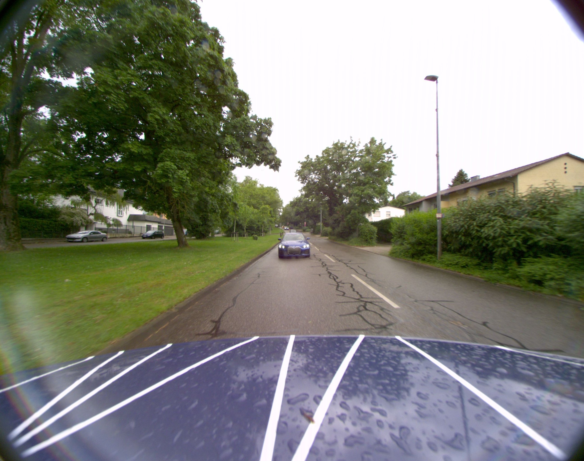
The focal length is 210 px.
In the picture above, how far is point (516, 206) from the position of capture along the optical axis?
7.02m

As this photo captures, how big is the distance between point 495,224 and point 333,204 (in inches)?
1160

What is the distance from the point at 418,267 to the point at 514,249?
404cm

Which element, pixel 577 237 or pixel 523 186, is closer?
pixel 577 237

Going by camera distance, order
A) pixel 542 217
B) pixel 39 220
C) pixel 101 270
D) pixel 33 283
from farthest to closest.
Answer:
pixel 39 220 > pixel 101 270 > pixel 542 217 > pixel 33 283

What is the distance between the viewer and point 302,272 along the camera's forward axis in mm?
8408

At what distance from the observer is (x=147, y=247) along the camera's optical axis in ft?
52.5

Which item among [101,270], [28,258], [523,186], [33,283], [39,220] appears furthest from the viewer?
[39,220]

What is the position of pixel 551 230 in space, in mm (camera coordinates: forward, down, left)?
(5287, -55, -6669)

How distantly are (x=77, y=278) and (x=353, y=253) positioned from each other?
1414cm

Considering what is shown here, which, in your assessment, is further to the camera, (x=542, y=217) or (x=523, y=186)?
(x=523, y=186)

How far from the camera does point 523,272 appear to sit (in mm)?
5917

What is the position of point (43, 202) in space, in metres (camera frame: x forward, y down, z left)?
(26.05, -3.86, 31.73)

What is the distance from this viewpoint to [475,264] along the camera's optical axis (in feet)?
25.1

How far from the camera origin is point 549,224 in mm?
5964

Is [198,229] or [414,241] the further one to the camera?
[198,229]

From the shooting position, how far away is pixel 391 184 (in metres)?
23.2

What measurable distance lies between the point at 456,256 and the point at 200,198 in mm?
15349

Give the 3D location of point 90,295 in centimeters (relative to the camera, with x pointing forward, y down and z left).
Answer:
(473, 144, 467)

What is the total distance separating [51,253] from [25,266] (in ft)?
15.4

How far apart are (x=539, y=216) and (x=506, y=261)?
5.20 feet

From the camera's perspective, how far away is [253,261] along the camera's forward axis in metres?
10.7

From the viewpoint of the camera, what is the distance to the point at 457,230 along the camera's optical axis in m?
8.12
